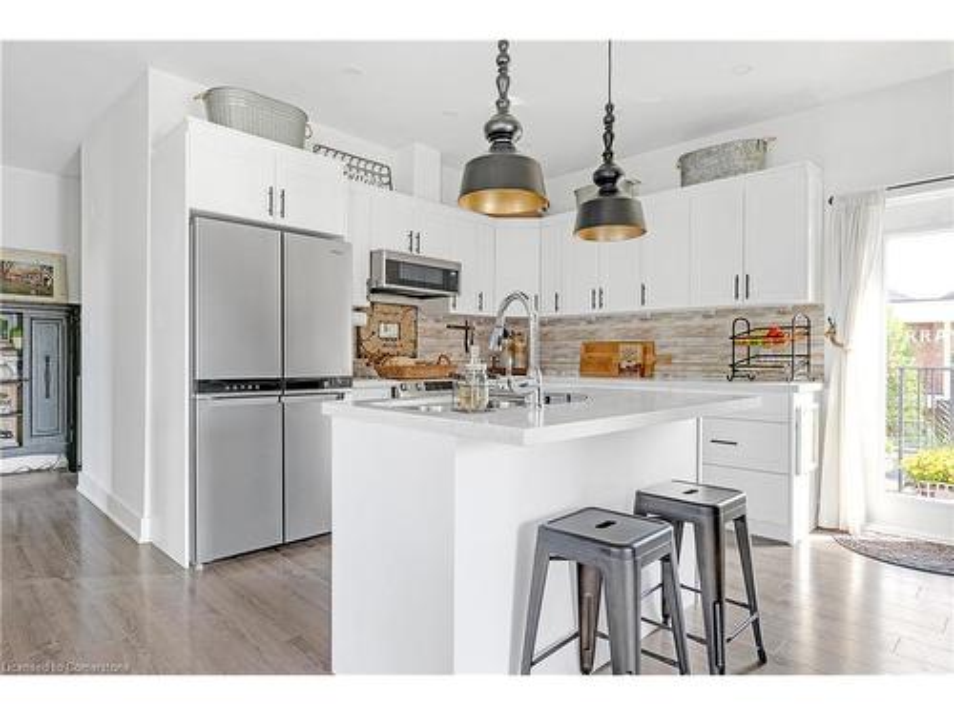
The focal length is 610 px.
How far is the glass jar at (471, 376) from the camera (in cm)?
191.9
